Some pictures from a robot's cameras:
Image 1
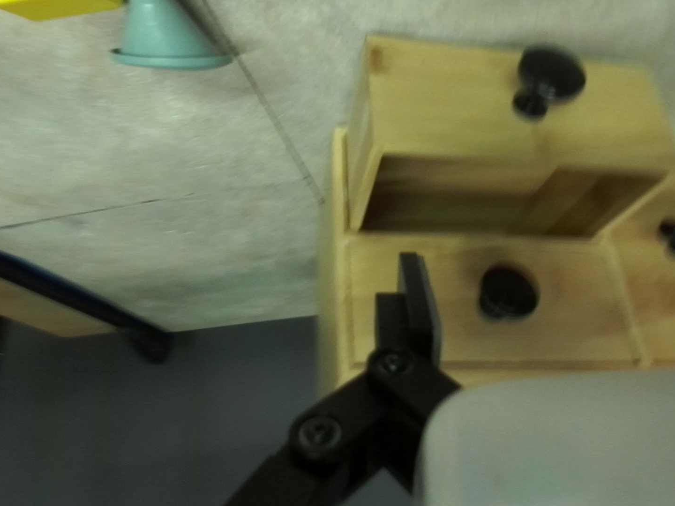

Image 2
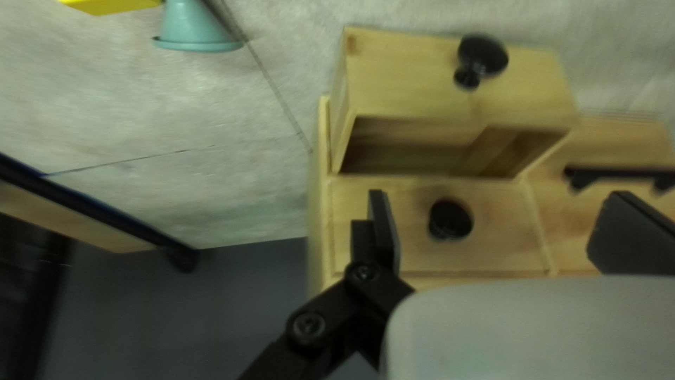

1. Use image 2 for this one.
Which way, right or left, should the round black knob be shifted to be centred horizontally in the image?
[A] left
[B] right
A
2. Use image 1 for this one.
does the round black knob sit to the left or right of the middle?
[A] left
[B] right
B
